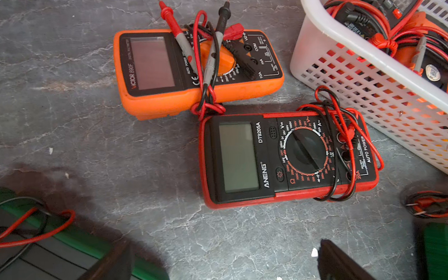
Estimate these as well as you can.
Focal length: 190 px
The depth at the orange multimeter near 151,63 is 7.1 inches.
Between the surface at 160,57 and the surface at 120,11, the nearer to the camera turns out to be the surface at 160,57.
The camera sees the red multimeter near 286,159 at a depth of 7.6 inches.
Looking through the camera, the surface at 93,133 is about 7.8 inches away.
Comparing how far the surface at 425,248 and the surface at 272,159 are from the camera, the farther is the surface at 425,248.
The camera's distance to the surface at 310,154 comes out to 7.5 inches.
